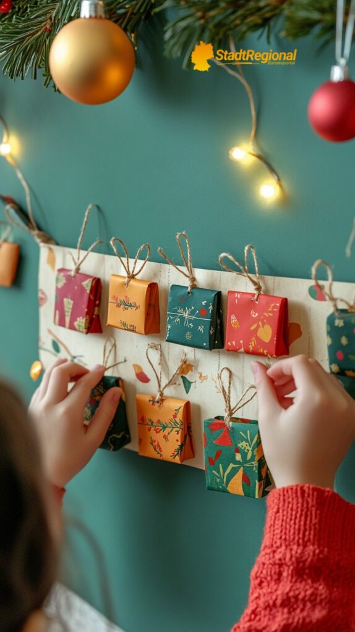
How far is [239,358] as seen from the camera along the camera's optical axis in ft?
2.32

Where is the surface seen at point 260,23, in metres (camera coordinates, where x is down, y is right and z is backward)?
(-0.26, 0.07, -0.58)

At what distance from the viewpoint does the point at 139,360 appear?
2.63ft

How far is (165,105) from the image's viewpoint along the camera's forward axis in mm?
729

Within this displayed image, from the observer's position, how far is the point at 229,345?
0.68 meters

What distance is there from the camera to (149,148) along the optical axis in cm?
76

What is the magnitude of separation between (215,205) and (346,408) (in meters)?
0.25

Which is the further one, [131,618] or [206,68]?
[131,618]

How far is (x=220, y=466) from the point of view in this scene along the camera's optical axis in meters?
0.70

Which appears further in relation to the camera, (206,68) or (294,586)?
(206,68)

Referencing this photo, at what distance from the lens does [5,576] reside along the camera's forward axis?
1.48ft

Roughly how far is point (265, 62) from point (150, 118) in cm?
16

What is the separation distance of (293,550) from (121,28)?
0.50 meters

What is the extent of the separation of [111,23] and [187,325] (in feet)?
0.99

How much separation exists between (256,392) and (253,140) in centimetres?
25

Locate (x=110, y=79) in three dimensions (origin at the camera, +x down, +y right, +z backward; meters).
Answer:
(-0.21, -0.06, -0.60)

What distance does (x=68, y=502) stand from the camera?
96 centimetres

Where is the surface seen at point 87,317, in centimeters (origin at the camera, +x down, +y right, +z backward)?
(0, -11, -81)

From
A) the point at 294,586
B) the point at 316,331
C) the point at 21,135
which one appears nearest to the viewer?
the point at 294,586

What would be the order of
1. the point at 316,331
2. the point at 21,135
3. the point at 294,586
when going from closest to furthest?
the point at 294,586
the point at 316,331
the point at 21,135

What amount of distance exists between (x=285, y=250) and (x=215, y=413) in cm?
20

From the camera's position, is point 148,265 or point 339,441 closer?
point 339,441

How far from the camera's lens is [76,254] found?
0.86m
